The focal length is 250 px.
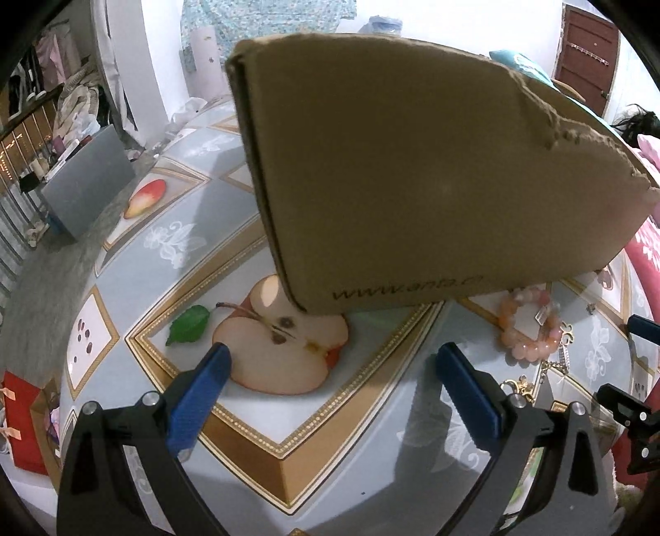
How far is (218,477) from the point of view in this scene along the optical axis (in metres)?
0.079

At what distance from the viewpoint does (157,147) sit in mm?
1268

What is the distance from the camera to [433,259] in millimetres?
94

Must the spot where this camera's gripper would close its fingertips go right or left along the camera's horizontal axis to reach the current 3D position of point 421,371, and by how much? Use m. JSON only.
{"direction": "right", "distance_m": 0.043}

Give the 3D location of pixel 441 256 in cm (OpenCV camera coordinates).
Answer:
(4.4, -0.8, 9.3)

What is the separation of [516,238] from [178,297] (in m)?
0.176

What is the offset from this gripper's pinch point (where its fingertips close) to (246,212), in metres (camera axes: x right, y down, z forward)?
(-0.059, -0.081, 0.038)

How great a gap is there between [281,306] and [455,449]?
4.44 inches

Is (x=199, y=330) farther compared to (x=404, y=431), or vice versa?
(x=199, y=330)

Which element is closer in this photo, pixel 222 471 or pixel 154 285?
pixel 222 471

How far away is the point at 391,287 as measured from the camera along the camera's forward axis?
0.349 ft

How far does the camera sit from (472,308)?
0.125 m

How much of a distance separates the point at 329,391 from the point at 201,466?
0.073m

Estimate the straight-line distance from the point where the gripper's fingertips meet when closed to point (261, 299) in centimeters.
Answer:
4.3

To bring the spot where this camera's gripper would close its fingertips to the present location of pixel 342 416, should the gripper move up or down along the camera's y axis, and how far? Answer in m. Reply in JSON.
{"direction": "down", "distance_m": 0.026}

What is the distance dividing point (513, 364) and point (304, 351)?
11.3 cm

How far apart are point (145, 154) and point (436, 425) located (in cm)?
199.7

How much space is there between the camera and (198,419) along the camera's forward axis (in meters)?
0.073

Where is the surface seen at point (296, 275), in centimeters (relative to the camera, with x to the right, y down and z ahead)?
(-1.3, -0.1, 9.8)

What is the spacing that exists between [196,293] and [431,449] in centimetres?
14.7

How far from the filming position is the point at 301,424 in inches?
3.79

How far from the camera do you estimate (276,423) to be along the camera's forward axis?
9.6 cm

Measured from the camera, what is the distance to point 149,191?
7.57 inches

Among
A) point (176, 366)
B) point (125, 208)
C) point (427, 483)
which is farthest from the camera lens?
point (125, 208)

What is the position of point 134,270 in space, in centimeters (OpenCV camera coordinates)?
(-14.0, -0.5, 14.2)

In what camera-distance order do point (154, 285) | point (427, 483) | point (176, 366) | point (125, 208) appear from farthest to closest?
point (125, 208) > point (154, 285) > point (176, 366) > point (427, 483)
